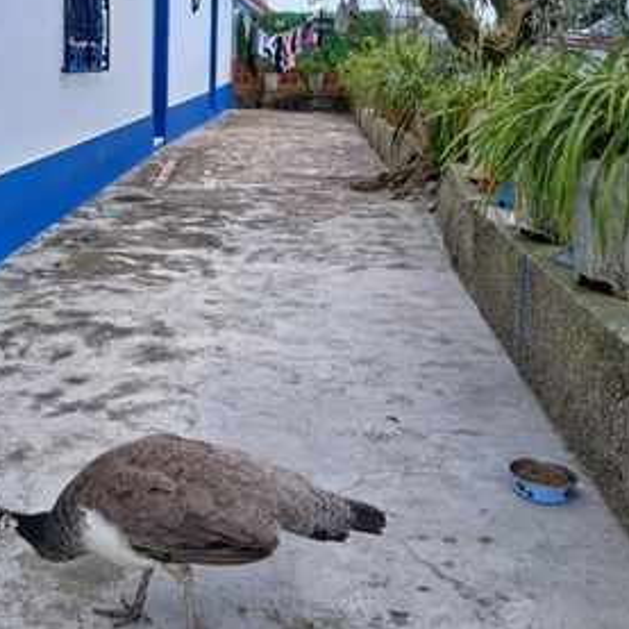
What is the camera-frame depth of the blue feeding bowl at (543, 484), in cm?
280.3
